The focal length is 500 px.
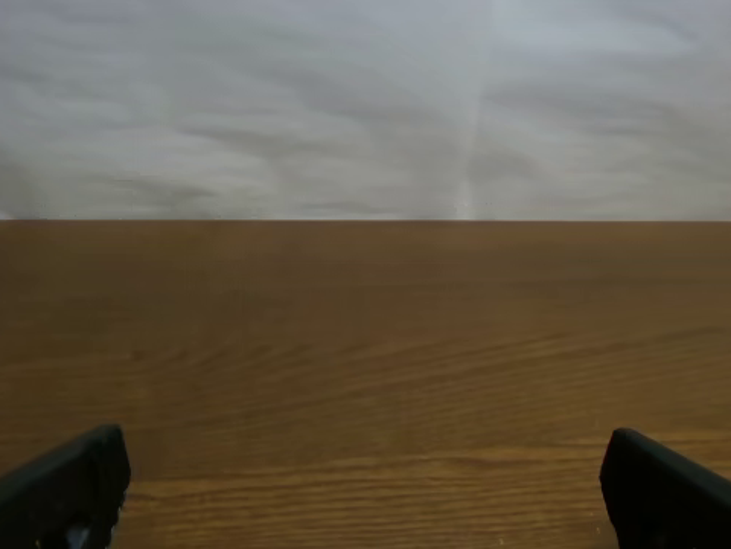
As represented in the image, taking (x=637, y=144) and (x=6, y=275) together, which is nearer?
(x=6, y=275)

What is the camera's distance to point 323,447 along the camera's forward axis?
32.4 centimetres

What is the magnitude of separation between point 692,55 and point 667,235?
0.236 meters

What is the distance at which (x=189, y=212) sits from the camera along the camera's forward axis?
2.040 feet

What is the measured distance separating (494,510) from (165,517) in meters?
0.189

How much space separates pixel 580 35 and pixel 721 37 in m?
0.192

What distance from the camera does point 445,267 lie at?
1.846 feet

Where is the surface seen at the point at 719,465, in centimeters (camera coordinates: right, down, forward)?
(24.0, 13.0, 33.5)

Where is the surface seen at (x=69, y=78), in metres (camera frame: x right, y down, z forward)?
(-0.319, -0.211, 0.524)

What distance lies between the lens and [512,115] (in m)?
0.629

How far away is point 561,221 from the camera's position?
72.1cm

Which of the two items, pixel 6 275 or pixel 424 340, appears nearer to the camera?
pixel 424 340

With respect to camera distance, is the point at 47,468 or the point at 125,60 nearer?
the point at 47,468

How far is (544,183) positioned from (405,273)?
10.96 inches

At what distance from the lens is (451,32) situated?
566 mm

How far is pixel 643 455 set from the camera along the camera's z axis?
0.082 m

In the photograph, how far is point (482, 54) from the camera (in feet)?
1.916

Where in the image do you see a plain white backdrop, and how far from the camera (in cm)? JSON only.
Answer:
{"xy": [370, 107], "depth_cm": 59.5}
